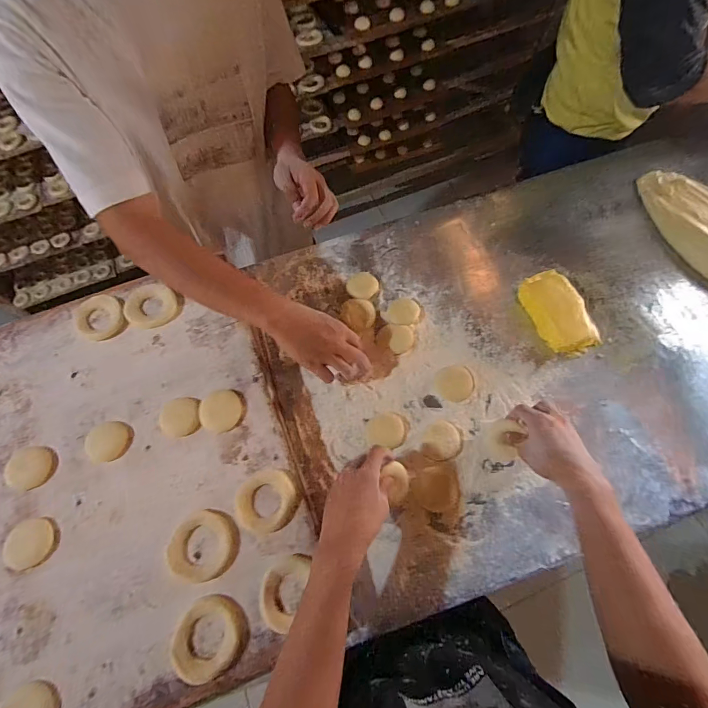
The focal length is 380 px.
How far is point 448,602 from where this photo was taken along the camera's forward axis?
1.617 feet

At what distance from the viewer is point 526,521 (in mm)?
530

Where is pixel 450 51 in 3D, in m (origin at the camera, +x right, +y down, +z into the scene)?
(0.372, -1.161, 1.451)

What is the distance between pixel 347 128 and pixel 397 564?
1574 mm

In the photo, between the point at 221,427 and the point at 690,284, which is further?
the point at 690,284

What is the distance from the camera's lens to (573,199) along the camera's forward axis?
0.79 meters

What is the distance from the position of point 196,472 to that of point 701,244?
927 mm

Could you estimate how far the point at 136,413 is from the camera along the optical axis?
0.58m

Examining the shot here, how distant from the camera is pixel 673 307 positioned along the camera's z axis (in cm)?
64.4

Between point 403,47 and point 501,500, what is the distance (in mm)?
1560

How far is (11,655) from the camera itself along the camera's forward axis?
459 millimetres

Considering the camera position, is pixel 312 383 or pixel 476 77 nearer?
pixel 312 383

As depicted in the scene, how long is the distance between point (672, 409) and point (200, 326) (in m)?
0.76

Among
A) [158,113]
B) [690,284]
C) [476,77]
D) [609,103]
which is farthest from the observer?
[476,77]

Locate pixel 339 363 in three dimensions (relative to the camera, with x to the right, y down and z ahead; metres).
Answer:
(-0.022, 0.015, 0.572)

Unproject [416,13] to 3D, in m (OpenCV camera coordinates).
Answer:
(0.220, -1.209, 1.344)

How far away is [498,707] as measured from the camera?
1.004 ft

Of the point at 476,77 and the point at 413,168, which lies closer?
the point at 476,77

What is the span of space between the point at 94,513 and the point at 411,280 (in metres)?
0.62

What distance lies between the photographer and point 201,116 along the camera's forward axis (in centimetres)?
63.0

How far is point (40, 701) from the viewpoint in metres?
0.44

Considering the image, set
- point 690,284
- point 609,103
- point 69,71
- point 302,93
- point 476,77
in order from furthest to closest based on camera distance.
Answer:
point 476,77
point 302,93
point 609,103
point 690,284
point 69,71

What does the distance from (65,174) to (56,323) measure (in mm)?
280
